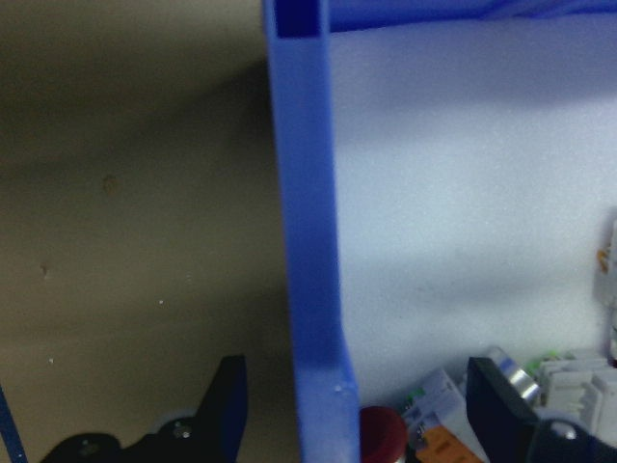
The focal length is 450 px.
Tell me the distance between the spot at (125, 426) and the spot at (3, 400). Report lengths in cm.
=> Somewhere around 5.9 cm.
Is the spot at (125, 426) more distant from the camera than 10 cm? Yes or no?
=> Yes
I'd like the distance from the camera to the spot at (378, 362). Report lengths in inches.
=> About 8.8 in.
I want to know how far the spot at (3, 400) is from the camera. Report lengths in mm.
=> Looks like 214 mm.
